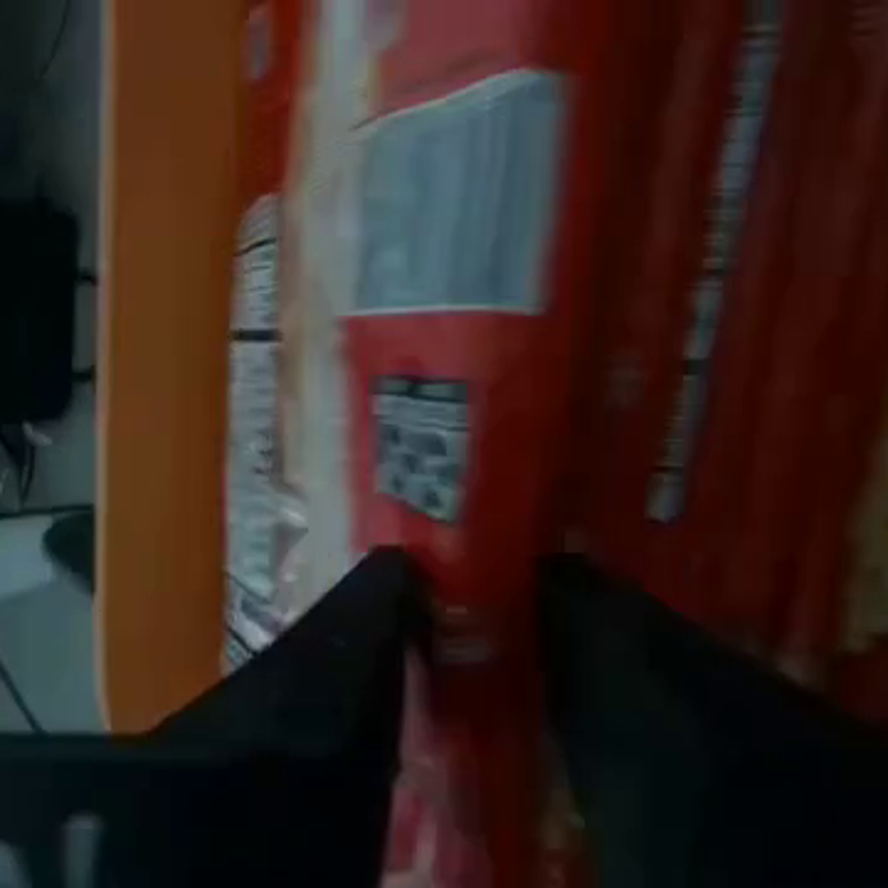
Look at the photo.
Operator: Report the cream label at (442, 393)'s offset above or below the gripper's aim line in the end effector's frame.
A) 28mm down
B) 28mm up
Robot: B) 28mm up
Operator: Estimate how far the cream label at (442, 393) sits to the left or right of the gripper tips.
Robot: 6mm to the left
